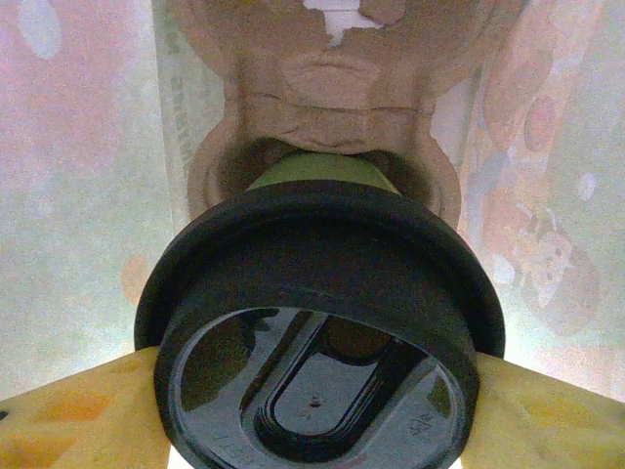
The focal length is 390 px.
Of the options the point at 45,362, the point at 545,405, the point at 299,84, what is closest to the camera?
the point at 545,405

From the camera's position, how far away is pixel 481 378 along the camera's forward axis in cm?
7.9

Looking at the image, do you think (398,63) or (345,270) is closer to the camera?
(345,270)

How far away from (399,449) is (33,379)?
0.280 metres

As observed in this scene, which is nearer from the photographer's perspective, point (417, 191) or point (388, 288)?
point (388, 288)

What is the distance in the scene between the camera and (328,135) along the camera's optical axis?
132 mm

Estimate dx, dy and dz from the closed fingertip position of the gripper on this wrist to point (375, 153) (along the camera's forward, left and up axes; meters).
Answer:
(0.046, -0.022, 0.063)

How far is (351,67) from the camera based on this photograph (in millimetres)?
124

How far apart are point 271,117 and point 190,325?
3.24 inches

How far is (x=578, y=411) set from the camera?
0.068 meters

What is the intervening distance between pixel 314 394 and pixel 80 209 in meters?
0.182

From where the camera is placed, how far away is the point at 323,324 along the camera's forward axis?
0.249 ft

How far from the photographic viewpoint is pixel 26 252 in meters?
0.223

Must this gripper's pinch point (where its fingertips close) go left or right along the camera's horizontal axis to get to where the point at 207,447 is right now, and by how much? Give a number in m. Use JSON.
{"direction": "left", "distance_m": 0.025}

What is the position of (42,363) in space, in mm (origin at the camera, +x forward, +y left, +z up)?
(255, 180, -87)

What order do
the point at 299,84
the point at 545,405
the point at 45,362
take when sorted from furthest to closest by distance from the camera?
the point at 45,362 → the point at 299,84 → the point at 545,405

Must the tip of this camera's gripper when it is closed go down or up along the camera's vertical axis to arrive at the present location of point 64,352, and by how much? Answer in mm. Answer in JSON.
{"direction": "down", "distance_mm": 43}

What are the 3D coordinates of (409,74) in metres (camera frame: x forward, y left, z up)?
(0.127, -0.033, 0.053)

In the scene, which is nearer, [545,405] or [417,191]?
[545,405]

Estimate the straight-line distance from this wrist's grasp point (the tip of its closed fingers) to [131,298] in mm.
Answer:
172

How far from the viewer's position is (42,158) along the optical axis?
0.194 m

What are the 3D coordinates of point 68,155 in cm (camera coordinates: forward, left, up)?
(19.2, 12.2, 4.0)

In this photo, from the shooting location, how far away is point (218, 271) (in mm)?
78

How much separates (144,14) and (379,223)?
0.465 ft

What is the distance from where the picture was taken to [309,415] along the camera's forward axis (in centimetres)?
8.7
